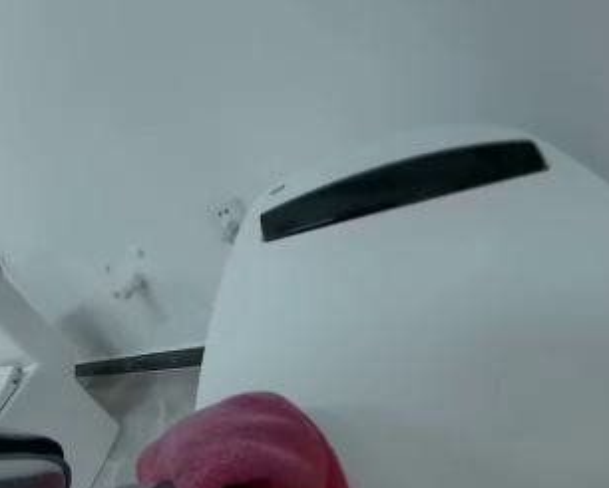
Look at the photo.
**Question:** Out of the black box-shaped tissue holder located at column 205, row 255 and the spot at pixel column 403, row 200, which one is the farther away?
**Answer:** not in the image

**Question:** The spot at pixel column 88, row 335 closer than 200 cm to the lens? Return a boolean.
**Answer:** true

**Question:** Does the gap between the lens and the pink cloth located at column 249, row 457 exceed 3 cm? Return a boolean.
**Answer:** true

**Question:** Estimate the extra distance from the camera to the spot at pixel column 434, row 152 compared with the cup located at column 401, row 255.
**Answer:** not in view

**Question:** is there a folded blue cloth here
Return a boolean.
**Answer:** false

